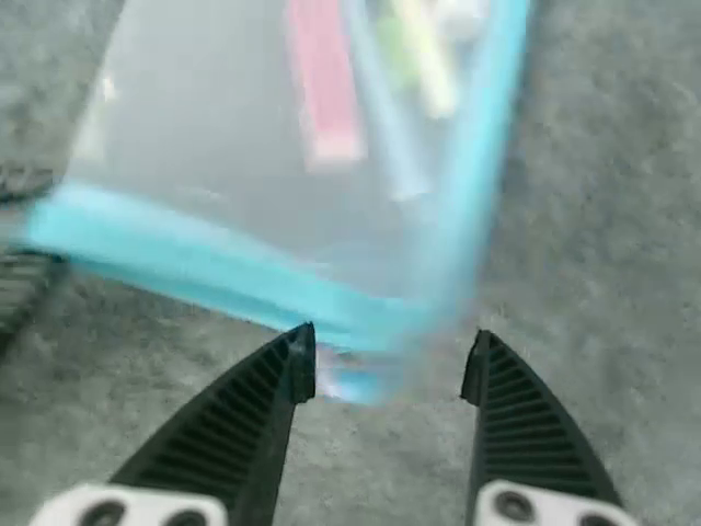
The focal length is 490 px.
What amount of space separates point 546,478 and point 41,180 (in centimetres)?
22.7

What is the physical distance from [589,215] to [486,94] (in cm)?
7.5

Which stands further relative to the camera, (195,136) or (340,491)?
(340,491)

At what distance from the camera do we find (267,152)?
0.716ft

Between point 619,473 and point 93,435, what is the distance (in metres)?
0.264

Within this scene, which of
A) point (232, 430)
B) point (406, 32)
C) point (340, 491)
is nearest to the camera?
point (232, 430)

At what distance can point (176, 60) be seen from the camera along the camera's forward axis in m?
0.209

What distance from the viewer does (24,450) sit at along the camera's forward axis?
0.237 m

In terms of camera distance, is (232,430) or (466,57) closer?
(232,430)

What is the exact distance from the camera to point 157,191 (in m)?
0.218

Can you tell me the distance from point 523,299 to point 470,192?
2.30 inches

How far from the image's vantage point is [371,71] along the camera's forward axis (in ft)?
0.705

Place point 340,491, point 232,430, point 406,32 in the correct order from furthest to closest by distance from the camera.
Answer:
point 340,491, point 406,32, point 232,430

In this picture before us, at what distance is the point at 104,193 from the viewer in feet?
0.713

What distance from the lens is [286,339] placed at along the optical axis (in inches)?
4.89

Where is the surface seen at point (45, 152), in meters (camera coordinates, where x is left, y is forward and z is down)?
(0.135, 0.213, -0.048)

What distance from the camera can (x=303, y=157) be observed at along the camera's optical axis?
220 mm

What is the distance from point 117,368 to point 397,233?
0.145 metres

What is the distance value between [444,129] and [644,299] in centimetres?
12.9

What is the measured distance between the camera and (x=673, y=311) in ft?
0.799

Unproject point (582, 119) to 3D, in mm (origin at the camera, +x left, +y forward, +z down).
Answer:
(-101, 225, -65)

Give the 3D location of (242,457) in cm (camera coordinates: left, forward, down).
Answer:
(2.1, 8.8, 3.4)

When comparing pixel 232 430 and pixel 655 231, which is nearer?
pixel 232 430
